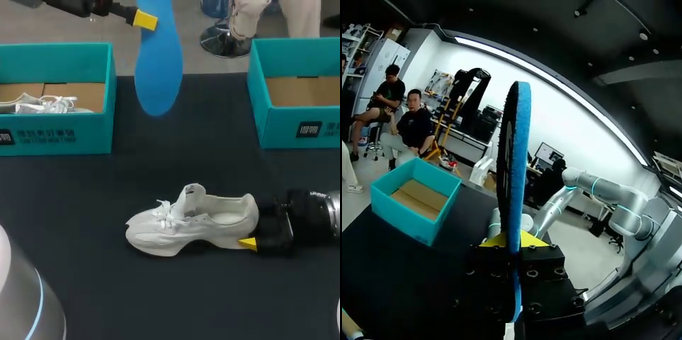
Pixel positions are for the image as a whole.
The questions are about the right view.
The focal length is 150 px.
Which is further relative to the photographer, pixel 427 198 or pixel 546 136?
pixel 546 136

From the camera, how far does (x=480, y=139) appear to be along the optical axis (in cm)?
270.4

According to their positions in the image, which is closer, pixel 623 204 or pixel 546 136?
pixel 623 204

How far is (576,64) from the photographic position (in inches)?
90.79

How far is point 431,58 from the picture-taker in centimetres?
243.7

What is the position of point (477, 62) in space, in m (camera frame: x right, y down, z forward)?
(-0.764, -2.374, 2.599)

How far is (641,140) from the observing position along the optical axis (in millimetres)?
2840

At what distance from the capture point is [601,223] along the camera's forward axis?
3193mm

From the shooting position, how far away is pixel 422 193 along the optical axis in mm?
677

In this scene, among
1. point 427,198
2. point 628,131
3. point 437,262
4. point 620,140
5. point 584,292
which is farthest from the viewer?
point 620,140

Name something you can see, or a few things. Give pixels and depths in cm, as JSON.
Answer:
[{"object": "insole", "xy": [515, 178], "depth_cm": 7.3}]

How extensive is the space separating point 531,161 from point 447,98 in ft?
7.07

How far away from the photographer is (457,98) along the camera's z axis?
2.05 metres

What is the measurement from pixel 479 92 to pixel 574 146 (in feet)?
7.97

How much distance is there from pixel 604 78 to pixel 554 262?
3.08m

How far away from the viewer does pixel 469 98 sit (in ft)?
6.80

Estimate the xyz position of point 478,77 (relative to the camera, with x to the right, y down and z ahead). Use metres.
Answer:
(-0.525, -1.460, 1.999)

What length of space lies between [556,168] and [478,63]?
2.74 metres
